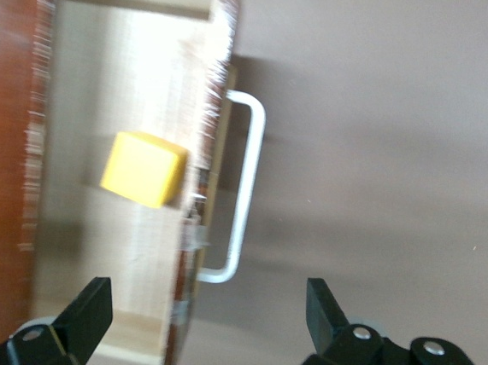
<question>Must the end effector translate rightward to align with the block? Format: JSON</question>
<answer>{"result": false}</answer>
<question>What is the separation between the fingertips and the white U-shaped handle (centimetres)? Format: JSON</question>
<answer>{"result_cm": 13.2}</answer>
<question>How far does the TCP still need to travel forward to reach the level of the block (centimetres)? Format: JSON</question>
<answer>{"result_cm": 10.7}</answer>
